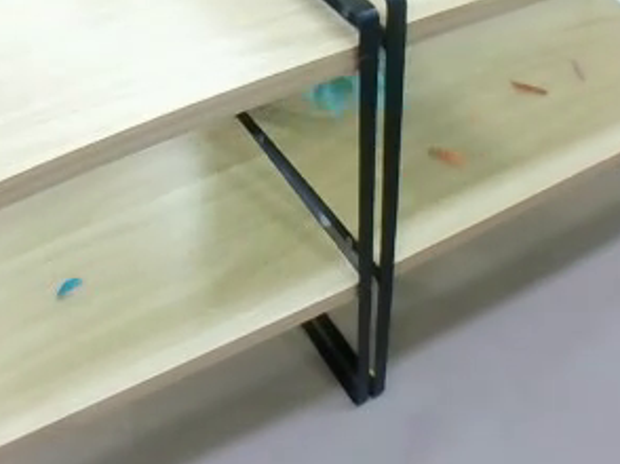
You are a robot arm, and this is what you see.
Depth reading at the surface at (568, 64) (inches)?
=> 24.8 inches
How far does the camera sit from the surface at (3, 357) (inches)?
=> 18.0 inches
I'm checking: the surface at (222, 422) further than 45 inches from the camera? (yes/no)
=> no
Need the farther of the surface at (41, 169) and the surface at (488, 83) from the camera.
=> the surface at (488, 83)
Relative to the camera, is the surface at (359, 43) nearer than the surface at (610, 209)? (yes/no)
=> yes
